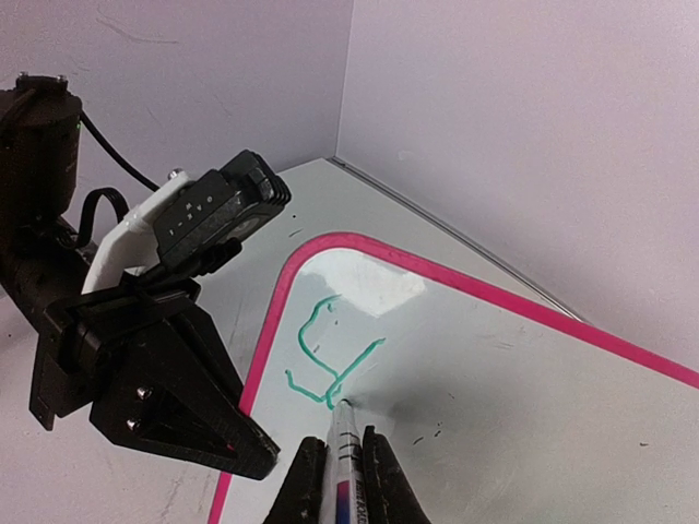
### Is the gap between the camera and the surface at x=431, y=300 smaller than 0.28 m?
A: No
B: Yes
B

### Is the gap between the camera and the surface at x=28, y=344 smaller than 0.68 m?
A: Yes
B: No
A

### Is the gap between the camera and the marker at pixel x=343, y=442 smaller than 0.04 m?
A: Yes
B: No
B

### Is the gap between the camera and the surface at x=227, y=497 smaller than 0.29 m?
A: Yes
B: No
A

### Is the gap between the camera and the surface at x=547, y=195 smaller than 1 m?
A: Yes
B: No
A

